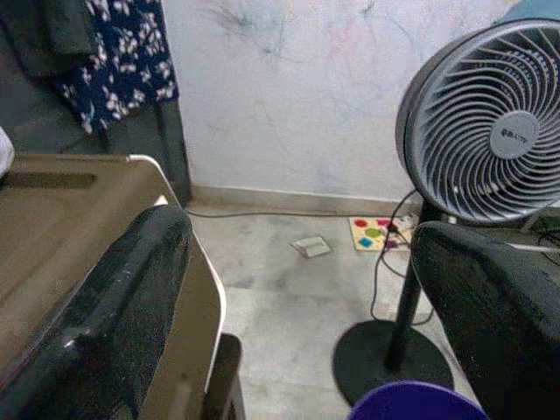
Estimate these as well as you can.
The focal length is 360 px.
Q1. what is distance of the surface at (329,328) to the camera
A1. That's 0.993 m.

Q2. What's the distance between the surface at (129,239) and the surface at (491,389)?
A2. ~0.080 m

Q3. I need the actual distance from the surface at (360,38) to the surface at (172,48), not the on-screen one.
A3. Around 0.637 m.

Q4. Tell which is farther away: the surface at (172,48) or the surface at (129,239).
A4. The more distant is the surface at (172,48).

